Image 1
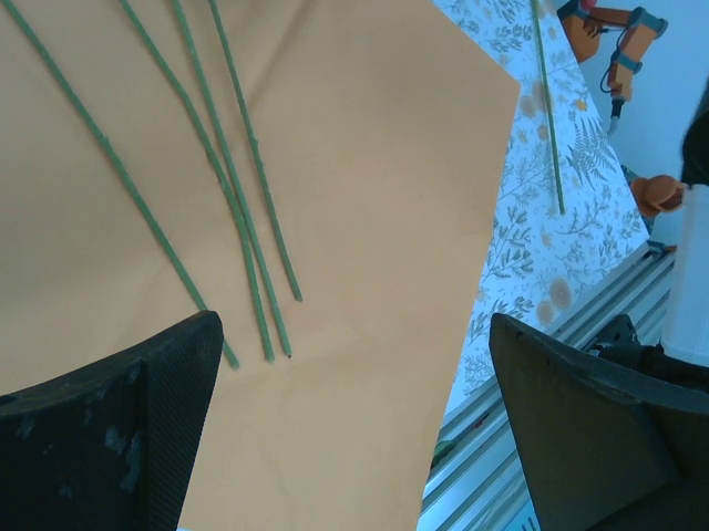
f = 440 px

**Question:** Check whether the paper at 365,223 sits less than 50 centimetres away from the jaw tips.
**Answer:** yep

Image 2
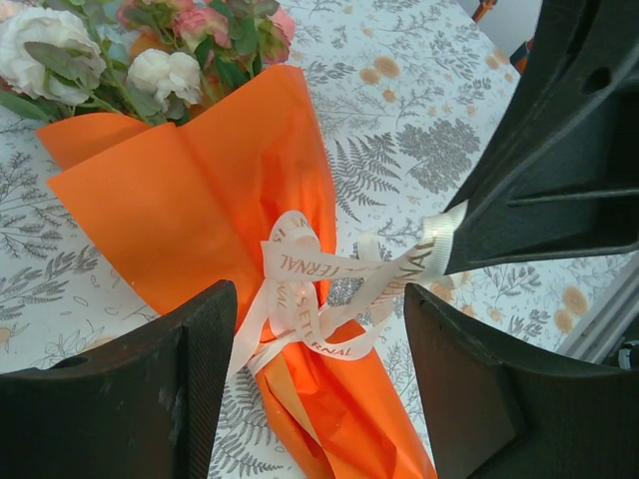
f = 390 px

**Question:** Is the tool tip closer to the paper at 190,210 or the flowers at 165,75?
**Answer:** the paper

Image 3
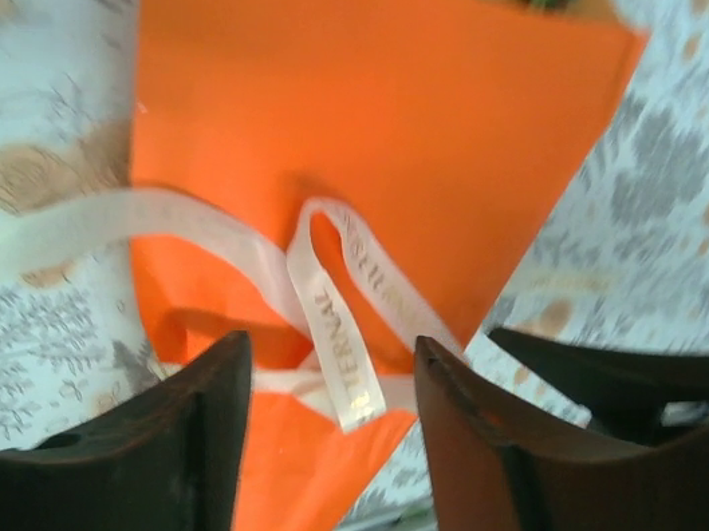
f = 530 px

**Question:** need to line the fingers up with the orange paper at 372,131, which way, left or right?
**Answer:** right

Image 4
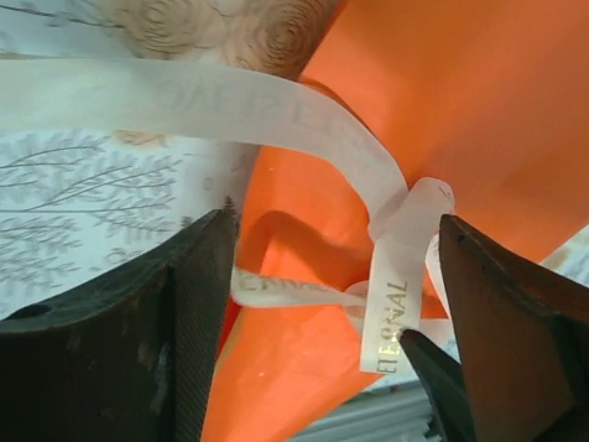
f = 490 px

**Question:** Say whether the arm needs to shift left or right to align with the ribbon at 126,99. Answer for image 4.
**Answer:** left

